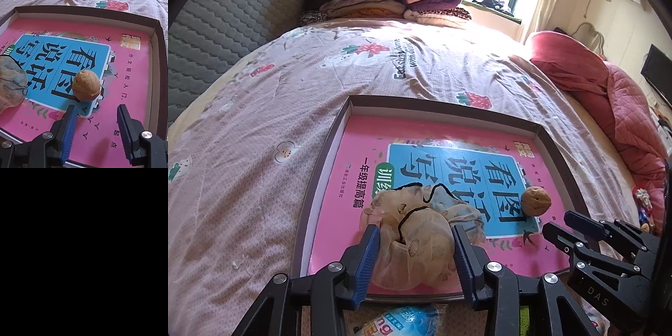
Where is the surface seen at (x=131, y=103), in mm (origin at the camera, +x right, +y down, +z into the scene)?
(52, 22, 148)

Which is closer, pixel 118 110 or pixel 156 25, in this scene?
pixel 118 110

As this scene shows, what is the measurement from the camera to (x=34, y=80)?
0.177m

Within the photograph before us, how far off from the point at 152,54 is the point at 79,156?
16.4 cm

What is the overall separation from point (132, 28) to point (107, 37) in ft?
0.162

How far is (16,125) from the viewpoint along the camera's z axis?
5.70 inches

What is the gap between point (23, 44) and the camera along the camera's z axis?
0.724 feet

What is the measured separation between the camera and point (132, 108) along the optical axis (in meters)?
0.144

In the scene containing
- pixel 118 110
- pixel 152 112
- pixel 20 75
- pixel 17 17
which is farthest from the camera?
pixel 17 17

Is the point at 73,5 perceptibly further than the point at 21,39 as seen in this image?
Yes

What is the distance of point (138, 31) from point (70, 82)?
0.474ft

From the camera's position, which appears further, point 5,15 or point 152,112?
point 5,15

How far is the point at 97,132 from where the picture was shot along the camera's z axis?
0.135 meters

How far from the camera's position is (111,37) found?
0.209m

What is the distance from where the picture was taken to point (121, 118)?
9.9 cm

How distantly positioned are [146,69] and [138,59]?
0.018m

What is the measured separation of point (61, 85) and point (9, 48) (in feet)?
0.441

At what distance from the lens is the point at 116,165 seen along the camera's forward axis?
11.4 centimetres

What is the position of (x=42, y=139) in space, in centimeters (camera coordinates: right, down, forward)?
(-2.5, 3.4, 7.7)

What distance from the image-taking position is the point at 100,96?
0.517ft

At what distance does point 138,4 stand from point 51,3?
8.22 inches

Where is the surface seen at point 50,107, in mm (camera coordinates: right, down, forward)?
(-38, 27, 155)

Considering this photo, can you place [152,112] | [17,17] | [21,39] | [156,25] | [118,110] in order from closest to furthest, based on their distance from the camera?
[118,110] < [152,112] < [156,25] < [21,39] < [17,17]
